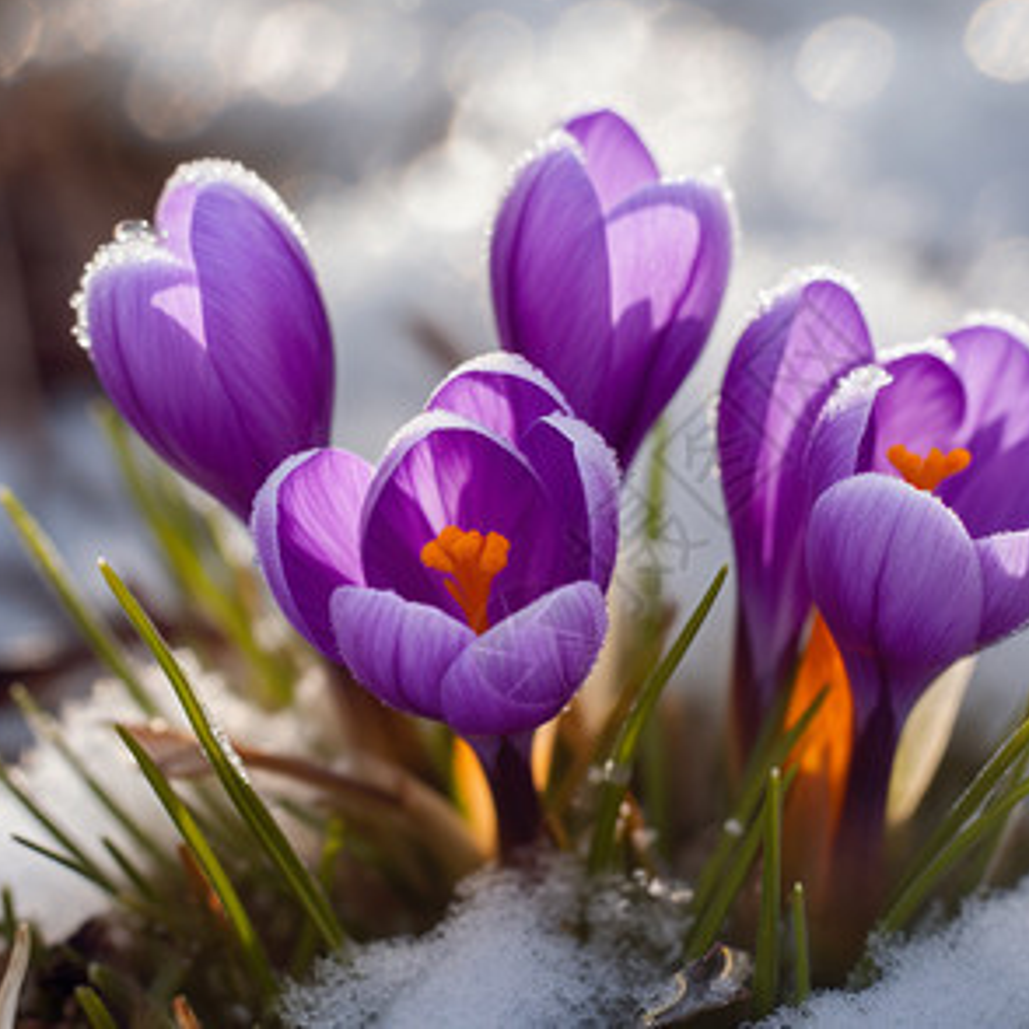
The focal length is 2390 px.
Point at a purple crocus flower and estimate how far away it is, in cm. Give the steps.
Pixel: (939, 537)
Edge pixels: (827, 908), (1002, 334)
Apparent span = sqrt((1002 - 827)^2 + (908 - 334)^2) = 600 px
Actual span ≈ 7.9 cm
Depth = focal length * actual span / apparent span = 2390 * 7.9 / 600 = 31.5 cm
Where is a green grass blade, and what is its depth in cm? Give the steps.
Pixel: (232, 775)
Edge pixels: (103, 565), (337, 946)
Apparent span = sqrt((337 - 103)^2 + (946 - 565)^2) = 447 px
Actual span ≈ 5.8 cm
Depth = focal length * actual span / apparent span = 2390 * 5.8 / 447 = 31.0 cm
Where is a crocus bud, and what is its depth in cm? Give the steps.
Pixel: (211, 330)
Edge pixels: (183, 166), (246, 519)
Apparent span = sqrt((246 - 183)^2 + (519 - 166)^2) = 359 px
Actual span ≈ 4.8 cm
Depth = focal length * actual span / apparent span = 2390 * 4.8 / 359 = 32.0 cm
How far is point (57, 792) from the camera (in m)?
0.408
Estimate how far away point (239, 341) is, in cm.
31.7
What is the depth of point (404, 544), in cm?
31.2
